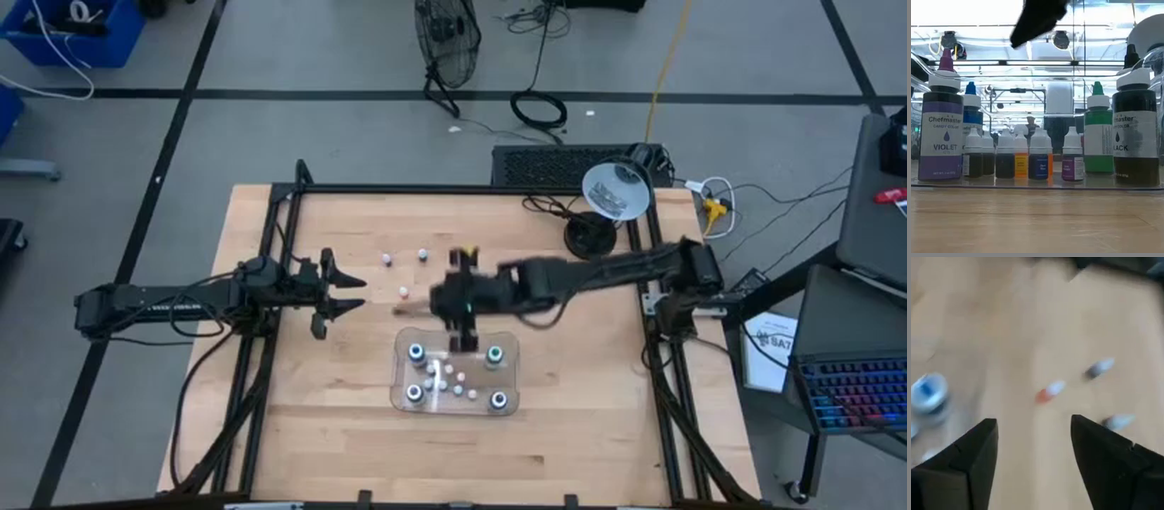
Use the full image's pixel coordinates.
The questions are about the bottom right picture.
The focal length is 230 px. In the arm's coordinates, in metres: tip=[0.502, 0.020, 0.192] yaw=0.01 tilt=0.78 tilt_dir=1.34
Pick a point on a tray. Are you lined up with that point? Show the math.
Tray: pixel (963, 382)
Spot straight below the gripper: (986, 457)
Error right in the image ≈ -0.036 m
Error up in the image ≈ 0.094 m
Image right, in the arm's axes = (cos(yaw), sin(yaw)) = (cos(0.01), sin(0.01)) = (1.000, 0.010)
Image up, in the arm's axes = (-sin(yaw), cos(yaw)) = (-0.010, 1.000)
Move = error right * image right + error up * image up = -0.036 * (1.000, 0.010) + 0.094 * (-0.010, 1.000) = (-0.037, 0.094) m
Target = tip + move = (0.502, 0.020) + (-0.037, 0.094) = (0.465, 0.114) m
Distance to move = sqrt((-0.037)^2 + 0.094^2) = 0.101 m
Lined up (within 0.02 m)? 0.101 >= 0.02, so no
